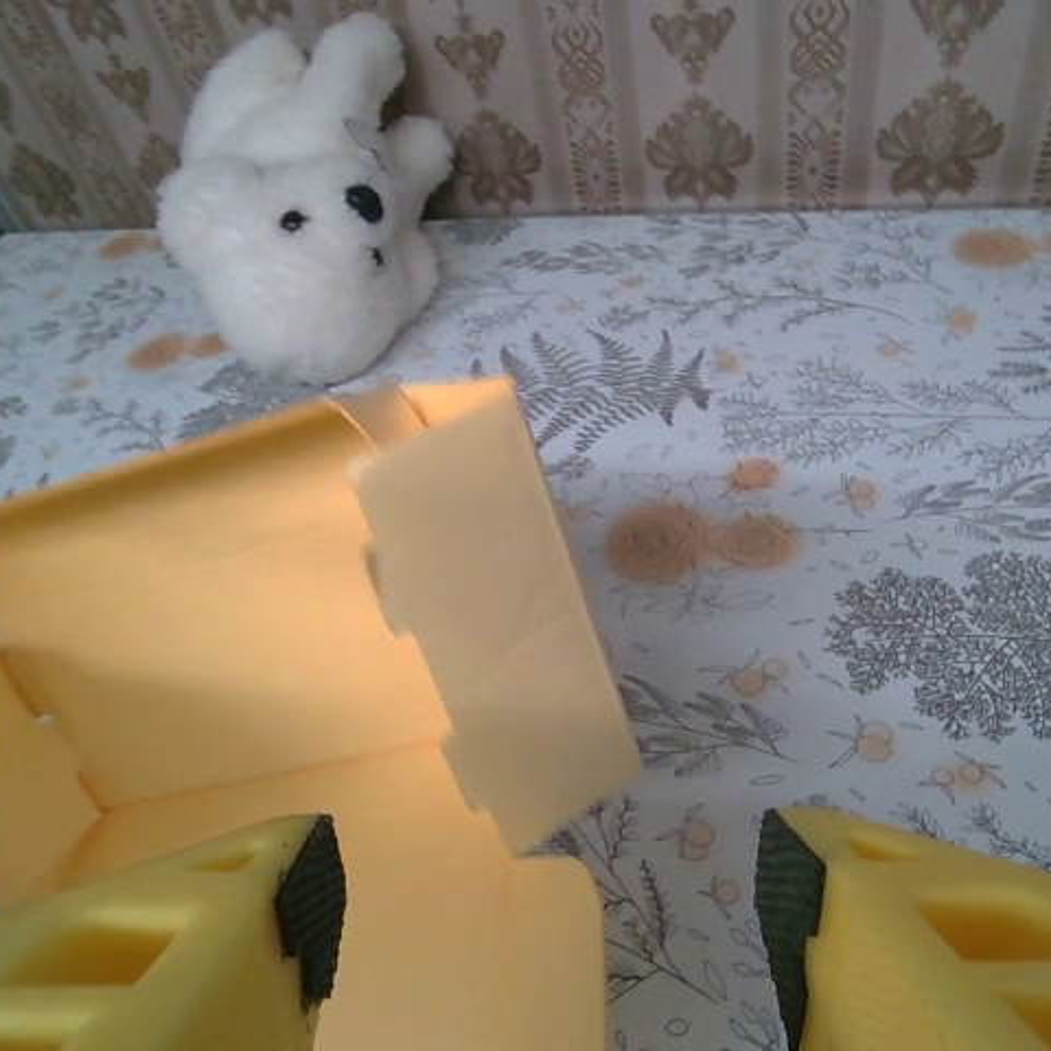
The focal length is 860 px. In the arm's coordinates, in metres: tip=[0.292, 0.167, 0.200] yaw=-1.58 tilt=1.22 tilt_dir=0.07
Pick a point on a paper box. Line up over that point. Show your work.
Paper box: at (318, 607)
Going straight down, the gripper lands: below the image
Gap right in the image ≈ -0.075 m
Gap up in the image ≈ 0.103 m
Image right, in the arm's axes = (cos(yaw), sin(yaw)) = (cos(-1.58), sin(-1.58)) = (-0.009, -1.000)
Image up, in the arm's axes = (-sin(yaw), cos(yaw)) = (1.000, -0.009)
Move = gap right · image right + gap up · image up = -0.075 · (-0.009, -1.000) + 0.103 · (1.000, -0.009) = (0.104, 0.074) m
New position = tip + move = (0.292, 0.167) + (0.104, 0.074) = (0.396, 0.241) m
Distance to move = √(0.104² + 0.074²) = 0.128 m
Lined up before moving (within 0.02 m)? 0.128 ≥ 0.02, so no
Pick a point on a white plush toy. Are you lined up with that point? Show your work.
White plush toy: at (294, 202)
Going straight down, the gripper lands: below the image
Gap right in the image ≈ -0.143 m
Gap up in the image ≈ 0.384 m
Image right, in the arm's axes = (cos(yaw), sin(yaw)) = (cos(-1.58), sin(-1.58)) = (-0.009, -1.000)
Image up, in the arm's axes = (-sin(yaw), cos(yaw)) = (1.000, -0.009)
Move = gap right · image right + gap up · image up = -0.143 · (-0.009, -1.000) + 0.384 · (1.000, -0.009) = (0.385, 0.140) m
New position = tip + move = (0.292, 0.167) + (0.385, 0.140) = (0.677, 0.307) m
Distance to move = √(0.385² + 0.140²) = 0.410 m
Lined up (within 0.02 m)? 0.410 ≥ 0.02, so no
